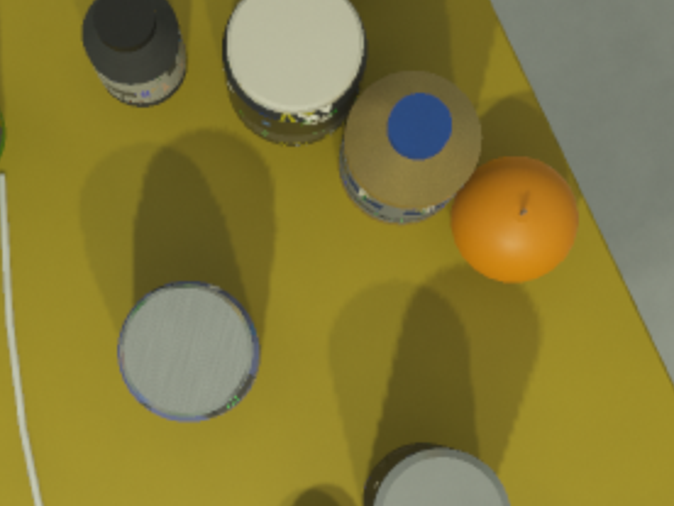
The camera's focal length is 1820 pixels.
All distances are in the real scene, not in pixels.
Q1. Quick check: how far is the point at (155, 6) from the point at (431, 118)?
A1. 0.154 m

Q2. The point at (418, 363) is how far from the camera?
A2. 0.996 m

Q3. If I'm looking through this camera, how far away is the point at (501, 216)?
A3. 0.942 m

